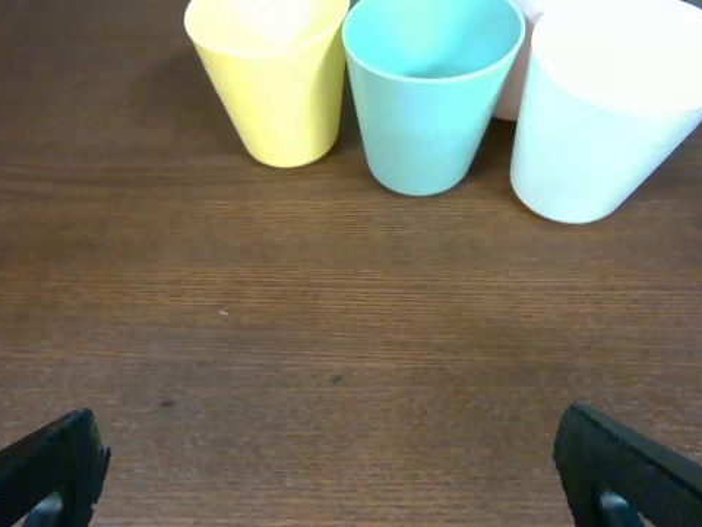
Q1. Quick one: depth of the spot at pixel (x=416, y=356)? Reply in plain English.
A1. From where the picture was taken, the spot at pixel (x=416, y=356) is about 0.216 m away.

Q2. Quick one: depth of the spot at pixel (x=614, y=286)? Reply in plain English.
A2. From where the picture was taken, the spot at pixel (x=614, y=286) is about 0.229 m away.

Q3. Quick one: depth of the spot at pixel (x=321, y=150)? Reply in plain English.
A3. From where the picture was taken, the spot at pixel (x=321, y=150) is about 0.273 m away.

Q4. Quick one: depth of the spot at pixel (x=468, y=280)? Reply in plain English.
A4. From where the picture was taken, the spot at pixel (x=468, y=280) is about 0.234 m away.

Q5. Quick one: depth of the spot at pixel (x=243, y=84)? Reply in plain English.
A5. From where the picture was taken, the spot at pixel (x=243, y=84) is about 0.220 m away.

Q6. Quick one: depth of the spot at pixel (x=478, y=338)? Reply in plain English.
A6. From where the picture was taken, the spot at pixel (x=478, y=338) is about 0.219 m away.

